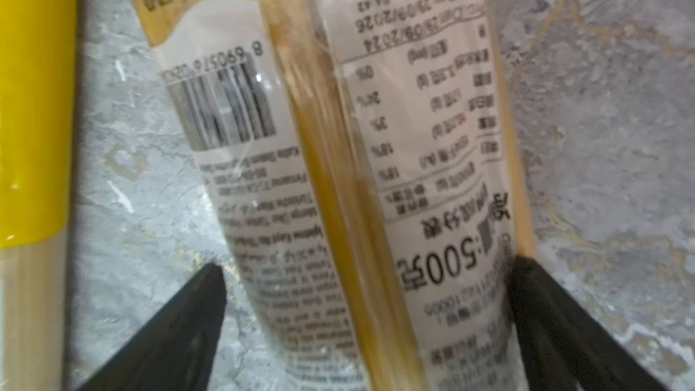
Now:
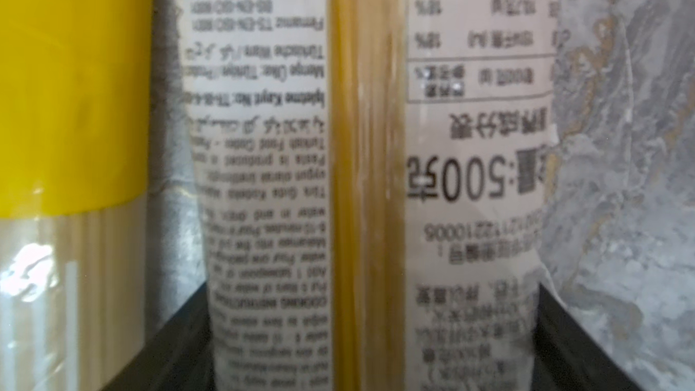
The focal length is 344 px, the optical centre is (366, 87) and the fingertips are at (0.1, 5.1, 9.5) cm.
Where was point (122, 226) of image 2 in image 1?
[37, 256]
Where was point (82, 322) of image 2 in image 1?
[5, 317]
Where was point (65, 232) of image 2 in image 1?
out of view
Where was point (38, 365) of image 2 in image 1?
out of view
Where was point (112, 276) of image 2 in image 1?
[30, 288]
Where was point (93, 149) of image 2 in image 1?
[16, 203]
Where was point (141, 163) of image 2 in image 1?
[58, 211]
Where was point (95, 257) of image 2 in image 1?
[16, 277]
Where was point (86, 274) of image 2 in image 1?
[9, 287]
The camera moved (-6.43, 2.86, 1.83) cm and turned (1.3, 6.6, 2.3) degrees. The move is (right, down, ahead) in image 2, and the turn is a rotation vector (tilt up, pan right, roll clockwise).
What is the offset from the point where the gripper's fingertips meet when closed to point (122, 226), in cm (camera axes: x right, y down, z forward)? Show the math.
Same point in image 1: (37, 256)
Lens distortion: small
With the camera's turn undone = (37, 256) rotated by (-1.3, -6.6, -2.3) degrees = (-45, 305)
Shift in x = -45 - 122 = -167 px
Pixels from centre = -45 - 366 = -411 px
Depth = (focal length × move right - pixels from centre × move ahead) / shift = (344 × (-6.43) - (-411) × 1.83) / (-167) = (-2211.92 - (-752.13)) / (-167) = -1459.79 / (-167) = 8.7 cm
Right of the camera ≈ -6.2 cm
Down from the camera ≈ 3.3 cm
From the fingertips = (right, down, depth) - fingertips = (-6.2, 3.3, 8.7) - (0.1, 5.1, 9.5) = (-6.3, -1.8, -0.8) cm
Between the fingers? no
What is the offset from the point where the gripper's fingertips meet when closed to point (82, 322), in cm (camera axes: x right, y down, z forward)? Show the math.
Same point in image 1: (5, 317)
Lens distortion: small
With the camera's turn undone = (5, 317) rotated by (-1.3, -6.6, -2.3) degrees = (-86, 381)
Shift in x = -86 - 82 = -168 px
Pixels from centre = -86 - 366 = -452 px
Depth = (focal length × move right - pixels from centre × move ahead) / shift = (344 × (-6.43) - (-452) × 1.83) / (-168) = (-2211.92 - (-827.16)) / (-168) = -1384.76 / (-168) = 8.2 cm
Right of the camera ≈ -6.8 cm
Down from the camera ≈ 5.3 cm
From the fingertips = (right, down, depth) - fingertips = (-6.8, 5.3, 8.2) - (0.1, 5.1, 9.5) = (-6.9, 0.2, -1.3) cm
Between the fingers? no
